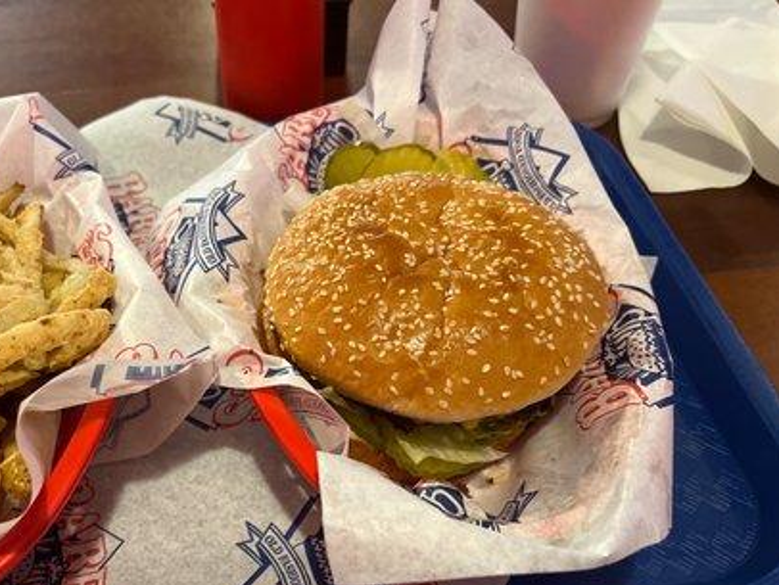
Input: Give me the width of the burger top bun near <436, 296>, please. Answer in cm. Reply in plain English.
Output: The estimated width of the burger top bun near <436, 296> is 12.7 cm.
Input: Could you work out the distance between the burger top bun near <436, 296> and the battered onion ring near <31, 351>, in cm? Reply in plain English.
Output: Between the burger top bun near <436, 296> and the battered onion ring near <31, 351>, the distance is 14.9 cm.
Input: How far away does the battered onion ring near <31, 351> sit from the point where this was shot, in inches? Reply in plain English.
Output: The z-distance from the camera to the battered onion ring near <31, 351> is 17.8 in.
